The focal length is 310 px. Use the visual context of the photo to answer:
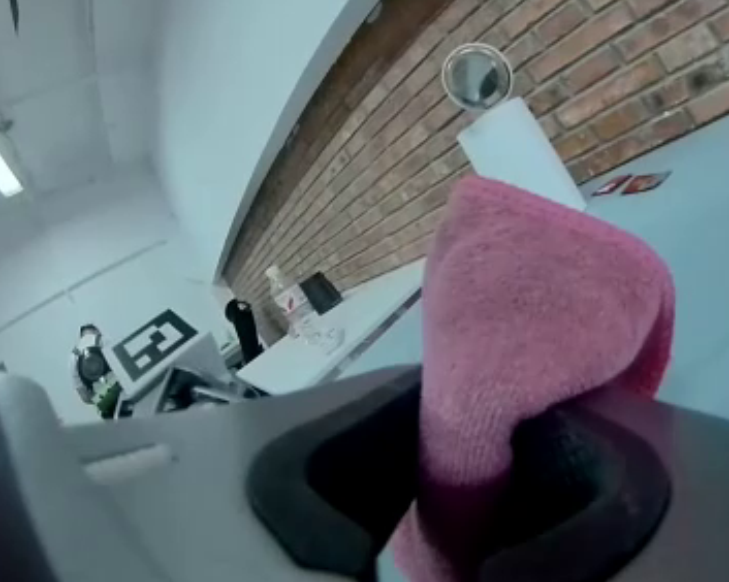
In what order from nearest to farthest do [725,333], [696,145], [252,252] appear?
[725,333] < [696,145] < [252,252]

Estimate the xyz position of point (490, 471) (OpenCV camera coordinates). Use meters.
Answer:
(0.031, 0.051, 0.079)

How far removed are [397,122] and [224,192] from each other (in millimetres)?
1366

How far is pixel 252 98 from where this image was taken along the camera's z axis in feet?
3.546

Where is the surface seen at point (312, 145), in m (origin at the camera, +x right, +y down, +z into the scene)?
(-0.225, -0.554, 1.170)

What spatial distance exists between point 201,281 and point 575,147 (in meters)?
3.880

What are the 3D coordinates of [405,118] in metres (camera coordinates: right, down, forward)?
(0.096, -0.476, 0.783)

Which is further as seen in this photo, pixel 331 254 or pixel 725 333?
pixel 331 254

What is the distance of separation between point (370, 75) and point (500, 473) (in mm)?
978

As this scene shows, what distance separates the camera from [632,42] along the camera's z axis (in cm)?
29.7

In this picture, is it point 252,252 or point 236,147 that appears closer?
point 236,147

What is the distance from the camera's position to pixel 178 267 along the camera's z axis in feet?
11.639

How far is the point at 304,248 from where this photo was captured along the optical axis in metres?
1.685

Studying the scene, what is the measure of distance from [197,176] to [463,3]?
2171mm

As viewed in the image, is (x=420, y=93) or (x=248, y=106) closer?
(x=420, y=93)

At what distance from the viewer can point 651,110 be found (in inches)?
13.45

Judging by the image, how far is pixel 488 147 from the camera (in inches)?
15.75

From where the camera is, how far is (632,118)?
37.6cm

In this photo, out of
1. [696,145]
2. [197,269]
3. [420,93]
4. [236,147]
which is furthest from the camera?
[197,269]

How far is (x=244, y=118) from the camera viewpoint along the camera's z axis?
1209mm

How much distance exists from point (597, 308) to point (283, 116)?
1182mm

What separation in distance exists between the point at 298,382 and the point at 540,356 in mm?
613

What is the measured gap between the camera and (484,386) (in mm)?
75
